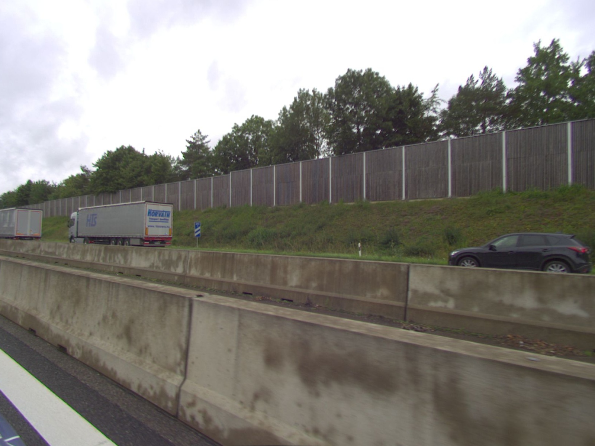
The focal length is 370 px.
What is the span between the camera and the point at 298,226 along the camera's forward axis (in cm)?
3612

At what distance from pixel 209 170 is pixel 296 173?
19.0 m

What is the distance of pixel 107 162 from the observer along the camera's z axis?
72.0 meters

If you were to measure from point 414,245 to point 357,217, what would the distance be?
331 inches

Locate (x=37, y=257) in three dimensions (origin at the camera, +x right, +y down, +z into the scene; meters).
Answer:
(-12.54, 1.62, 17.21)

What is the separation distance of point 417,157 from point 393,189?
138 inches

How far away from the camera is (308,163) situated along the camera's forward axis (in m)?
41.4

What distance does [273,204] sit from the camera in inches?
1758

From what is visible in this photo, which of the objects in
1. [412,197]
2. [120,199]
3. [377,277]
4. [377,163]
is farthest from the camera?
[120,199]

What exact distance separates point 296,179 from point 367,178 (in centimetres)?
898

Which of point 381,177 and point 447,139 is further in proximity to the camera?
point 447,139

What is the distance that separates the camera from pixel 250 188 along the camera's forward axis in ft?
155

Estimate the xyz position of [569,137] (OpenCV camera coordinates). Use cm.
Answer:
(1907, -587, 2729)

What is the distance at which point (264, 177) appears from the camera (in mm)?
45483

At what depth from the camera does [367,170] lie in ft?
121

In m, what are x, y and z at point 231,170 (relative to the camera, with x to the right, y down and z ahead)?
(-9.79, -7.51, 53.83)

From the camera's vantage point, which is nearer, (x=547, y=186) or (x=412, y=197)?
(x=547, y=186)

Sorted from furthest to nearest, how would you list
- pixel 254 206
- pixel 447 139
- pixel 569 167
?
pixel 254 206
pixel 447 139
pixel 569 167

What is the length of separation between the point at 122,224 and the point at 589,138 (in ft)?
117

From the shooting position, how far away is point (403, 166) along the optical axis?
34.7 meters

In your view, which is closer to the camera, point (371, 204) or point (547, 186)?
point (547, 186)

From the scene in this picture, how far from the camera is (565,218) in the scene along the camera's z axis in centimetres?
2413

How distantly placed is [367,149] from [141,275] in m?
30.2
